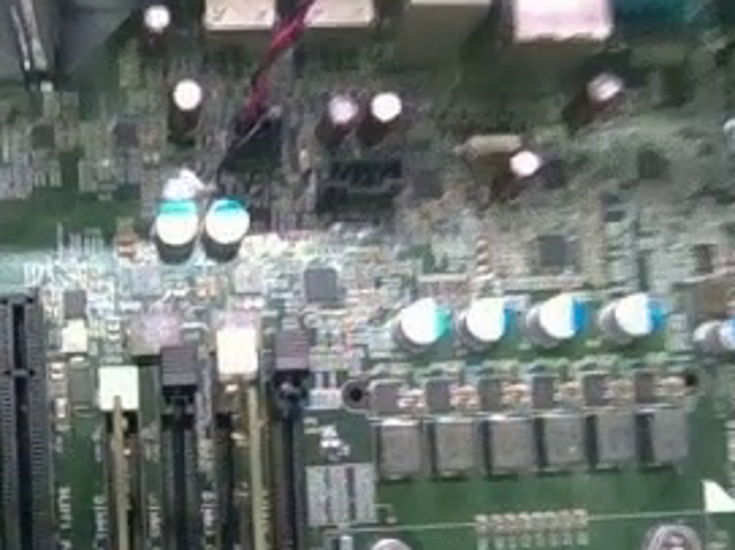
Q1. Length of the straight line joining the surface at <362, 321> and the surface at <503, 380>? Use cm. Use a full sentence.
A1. As the crow flies, the surface at <362, 321> to the surface at <503, 380> is 3.0cm.

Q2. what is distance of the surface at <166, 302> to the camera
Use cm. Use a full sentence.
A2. From where the picture was taken, the surface at <166, 302> is about 20.3cm away.

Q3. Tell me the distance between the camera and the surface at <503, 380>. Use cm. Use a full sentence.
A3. Seen from the camera, the surface at <503, 380> lies at a depth of 21.2cm.

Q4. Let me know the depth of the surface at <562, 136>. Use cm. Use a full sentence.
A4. Seen from the camera, the surface at <562, 136> lies at a depth of 22.5cm.

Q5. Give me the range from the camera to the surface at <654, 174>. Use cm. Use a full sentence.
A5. The distance from the camera to the surface at <654, 174> is 22.7cm.

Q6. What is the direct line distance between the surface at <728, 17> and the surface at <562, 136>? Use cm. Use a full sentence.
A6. Taking depth into account, the surface at <728, 17> and the surface at <562, 136> are 4.0cm apart.

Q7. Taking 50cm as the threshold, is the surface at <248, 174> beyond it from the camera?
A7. No.

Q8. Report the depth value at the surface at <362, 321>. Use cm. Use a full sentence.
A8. The camera sees the surface at <362, 321> at a depth of 20.9cm.

